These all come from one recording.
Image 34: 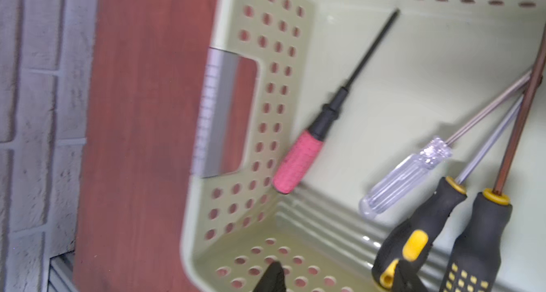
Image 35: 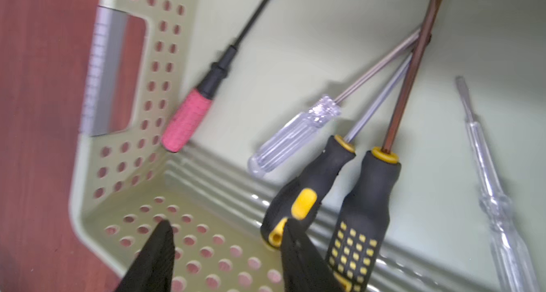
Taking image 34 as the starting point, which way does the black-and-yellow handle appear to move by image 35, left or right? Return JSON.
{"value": "left"}

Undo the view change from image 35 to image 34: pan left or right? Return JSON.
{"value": "right"}

